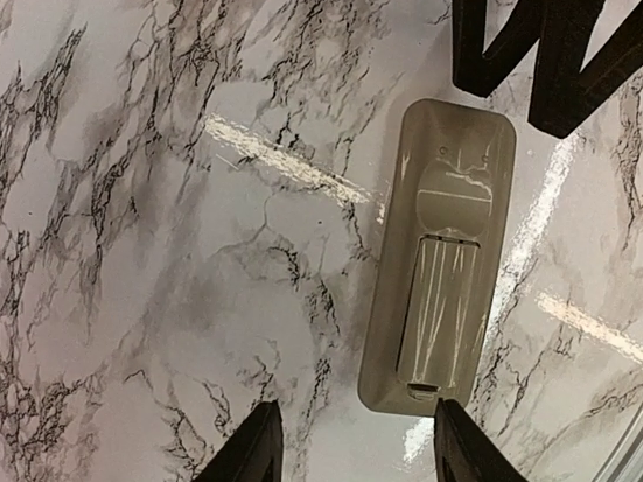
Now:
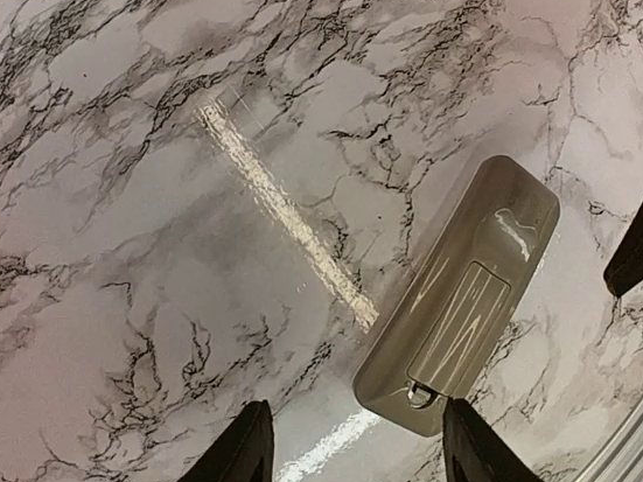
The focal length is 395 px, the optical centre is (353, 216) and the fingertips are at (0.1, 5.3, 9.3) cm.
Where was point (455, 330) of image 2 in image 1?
[431, 318]
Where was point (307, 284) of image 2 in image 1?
[280, 314]
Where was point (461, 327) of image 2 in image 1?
[433, 313]
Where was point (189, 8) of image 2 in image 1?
[77, 109]
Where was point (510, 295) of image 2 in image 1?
[484, 254]
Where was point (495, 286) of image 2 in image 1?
[460, 252]
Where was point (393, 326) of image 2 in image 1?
[369, 327]
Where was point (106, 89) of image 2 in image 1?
[50, 217]
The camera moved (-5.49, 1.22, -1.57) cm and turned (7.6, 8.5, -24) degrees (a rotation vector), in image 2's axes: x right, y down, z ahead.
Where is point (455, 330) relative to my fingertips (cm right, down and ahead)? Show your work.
Same point in image 1: (431, 318)
Lens distortion: small
With the camera's turn undone = (431, 318) rotated by (-7.6, -8.5, 24) degrees = (314, 385)
Parallax in x = 314 - 455 = -141 px
Pixels from centre = 314 - 353 = -39 px
Depth = (focal length * move right - pixels from centre * move ahead) / parallax = (395 * (-5.49) - (-39) * (-1.57)) / (-141) = (-2168.55 - 61.23) / (-141) = -2229.78 / (-141) = 15.8 cm
Right of the camera ≈ 4.3 cm
Down from the camera ≈ 4.8 cm
From the fingertips = (right, down, depth) - fingertips = (4.3, 4.8, 15.8) - (0.1, 5.3, 9.3) = (4.2, -0.5, 6.5) cm
Between the fingers? no
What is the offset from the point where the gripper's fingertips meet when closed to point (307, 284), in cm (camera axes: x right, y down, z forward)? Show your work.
Same point in image 1: (280, 314)
Lens distortion: small
With the camera's turn undone = (280, 314) rotated by (-7.6, -8.5, 24) degrees = (166, 321)
Parallax in x = 166 - 307 = -141 px
Pixels from centre = 166 - 353 = -187 px
Depth = (focal length * move right - pixels from centre * move ahead) / parallax = (395 * (-5.49) - (-187) * (-1.57)) / (-141) = (-2168.55 - 293.59) / (-141) = -2462.14 / (-141) = 17.5 cm
Right of the camera = (x - centre x) * depth / focal length = (307 - 353) * 17.5 / 395 = -2.0 cm
Down from the camera = (y - centre y) * depth / focal length = (284 - 216) * 17.5 / 395 = 3.0 cm
From the fingertips = (right, down, depth) - fingertips = (-2.0, 3.0, 17.5) - (0.1, 5.3, 9.3) = (-2.1, -2.3, 8.2) cm
Between the fingers? no
